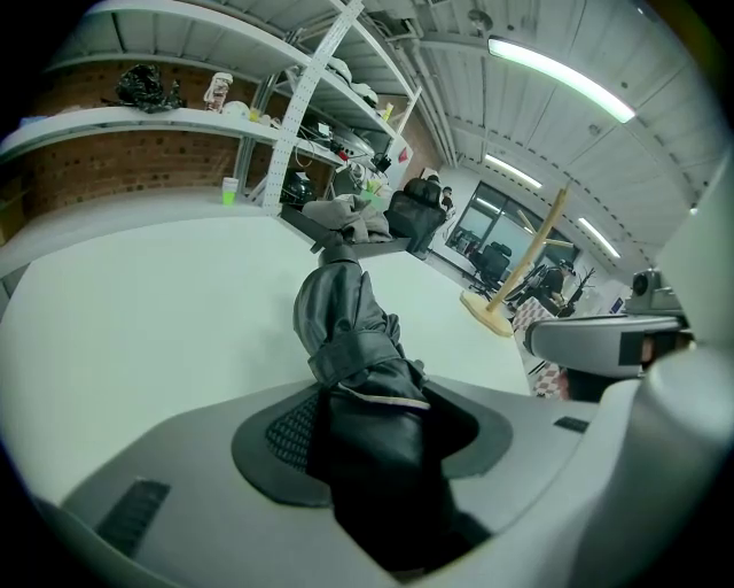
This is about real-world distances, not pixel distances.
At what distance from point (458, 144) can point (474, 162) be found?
0.939 meters

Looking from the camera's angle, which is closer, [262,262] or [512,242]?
[262,262]

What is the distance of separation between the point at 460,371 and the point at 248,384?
215 millimetres

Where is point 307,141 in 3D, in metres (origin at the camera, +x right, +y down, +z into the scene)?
(-0.350, -0.862, 0.768)

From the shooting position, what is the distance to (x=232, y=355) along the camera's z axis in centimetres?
10.6

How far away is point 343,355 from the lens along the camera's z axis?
0.289 ft

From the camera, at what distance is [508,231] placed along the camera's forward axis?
3727 millimetres

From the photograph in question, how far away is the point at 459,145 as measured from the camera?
10.326 feet

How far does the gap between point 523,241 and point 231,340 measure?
555.0 centimetres

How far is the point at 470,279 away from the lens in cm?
413.5

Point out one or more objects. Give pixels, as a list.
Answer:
- umbrella (344, 333)

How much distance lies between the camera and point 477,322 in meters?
0.322

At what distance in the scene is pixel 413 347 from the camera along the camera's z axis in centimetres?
19.2

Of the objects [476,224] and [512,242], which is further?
[476,224]

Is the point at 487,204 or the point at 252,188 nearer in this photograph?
the point at 252,188

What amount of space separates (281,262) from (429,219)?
1.360 meters

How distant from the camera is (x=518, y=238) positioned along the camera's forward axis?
3.601 metres

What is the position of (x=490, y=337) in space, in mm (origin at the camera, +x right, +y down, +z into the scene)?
(233, 84, 291)
